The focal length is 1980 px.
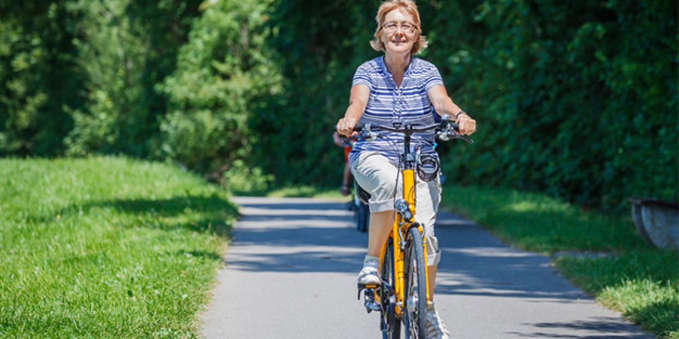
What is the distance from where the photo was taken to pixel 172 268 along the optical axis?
15.3 m

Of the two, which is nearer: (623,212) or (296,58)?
(623,212)

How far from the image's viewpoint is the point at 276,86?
62206 millimetres

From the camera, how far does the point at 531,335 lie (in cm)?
1219

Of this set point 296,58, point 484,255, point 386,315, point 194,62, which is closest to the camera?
point 386,315

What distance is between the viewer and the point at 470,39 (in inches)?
1780

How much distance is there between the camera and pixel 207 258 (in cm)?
1685

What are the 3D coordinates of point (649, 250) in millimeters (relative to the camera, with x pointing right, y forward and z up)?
(3033, 19347, -795)

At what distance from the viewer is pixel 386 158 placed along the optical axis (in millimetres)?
10495

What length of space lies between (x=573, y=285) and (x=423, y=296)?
7052mm

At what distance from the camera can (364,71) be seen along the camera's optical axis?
35.2 feet

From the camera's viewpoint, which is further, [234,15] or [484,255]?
[234,15]

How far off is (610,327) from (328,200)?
1052 inches

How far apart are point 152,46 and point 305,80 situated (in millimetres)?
18442

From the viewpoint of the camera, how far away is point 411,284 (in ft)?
31.9

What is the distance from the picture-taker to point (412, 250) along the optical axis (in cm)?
974

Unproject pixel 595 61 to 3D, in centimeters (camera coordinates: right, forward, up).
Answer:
(412, 3178, 174)

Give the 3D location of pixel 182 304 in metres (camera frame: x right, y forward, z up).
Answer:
(-1.02, 12.79, -0.87)

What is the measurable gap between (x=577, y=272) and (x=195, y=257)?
323cm

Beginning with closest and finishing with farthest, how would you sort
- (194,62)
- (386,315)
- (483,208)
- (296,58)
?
1. (386,315)
2. (483,208)
3. (296,58)
4. (194,62)

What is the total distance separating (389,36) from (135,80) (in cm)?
6828

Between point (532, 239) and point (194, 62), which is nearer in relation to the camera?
point (532, 239)

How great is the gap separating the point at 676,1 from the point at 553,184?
9.85m
